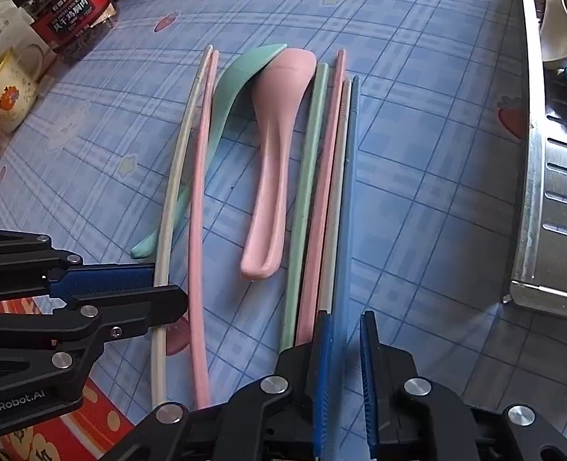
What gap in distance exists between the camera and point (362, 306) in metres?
0.14

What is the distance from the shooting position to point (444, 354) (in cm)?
11.7

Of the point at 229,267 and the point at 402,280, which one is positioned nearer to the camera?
the point at 402,280

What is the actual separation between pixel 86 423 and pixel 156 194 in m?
0.15

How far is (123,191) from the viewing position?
207 mm

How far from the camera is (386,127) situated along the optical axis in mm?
161

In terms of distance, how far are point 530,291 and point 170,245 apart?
0.15m

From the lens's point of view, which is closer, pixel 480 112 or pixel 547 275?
pixel 547 275

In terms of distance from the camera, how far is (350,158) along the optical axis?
156 mm

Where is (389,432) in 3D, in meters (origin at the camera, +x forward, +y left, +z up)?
(0.065, -0.022, -0.046)

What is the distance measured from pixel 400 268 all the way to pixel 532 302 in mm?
62

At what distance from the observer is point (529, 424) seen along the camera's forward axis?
52mm

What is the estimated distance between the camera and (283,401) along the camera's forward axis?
3.03 inches

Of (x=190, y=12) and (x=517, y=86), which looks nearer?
(x=517, y=86)

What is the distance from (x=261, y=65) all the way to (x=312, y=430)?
0.562ft

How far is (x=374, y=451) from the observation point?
64mm

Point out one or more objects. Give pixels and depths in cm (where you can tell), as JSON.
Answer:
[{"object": "jar", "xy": [69, 14]}, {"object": "blue chopstick", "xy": [349, 208], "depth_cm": 14.8}, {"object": "steel tray", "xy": [540, 175], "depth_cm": 8.8}, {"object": "beige spoon", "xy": [559, 25], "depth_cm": 13.1}, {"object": "mug", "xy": [5, 92]}]

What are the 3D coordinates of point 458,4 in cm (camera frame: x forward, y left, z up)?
(18.0, -11.6, 16.4)
